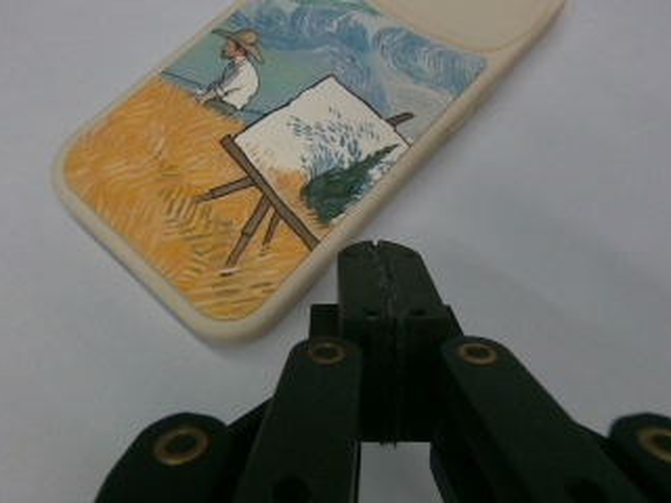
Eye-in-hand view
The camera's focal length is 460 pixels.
Judge whether the spot at pixel 141,374 lies more than 0.2m away from the camera.
no
Judge whether the spot at pixel 34,468 lies more than 0.069m away from the camera.
yes
Judge whether the spot at pixel 126,170 lies more than 0.2m away from the camera.
no
